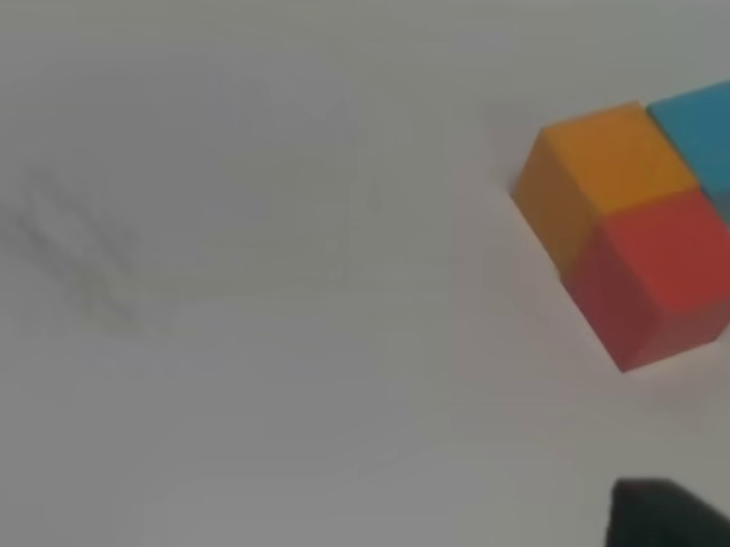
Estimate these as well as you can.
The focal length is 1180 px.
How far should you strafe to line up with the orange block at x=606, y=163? Right: 12.6 centimeters.
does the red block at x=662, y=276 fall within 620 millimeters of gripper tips Yes.
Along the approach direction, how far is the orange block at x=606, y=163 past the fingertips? About 26.1 centimeters.
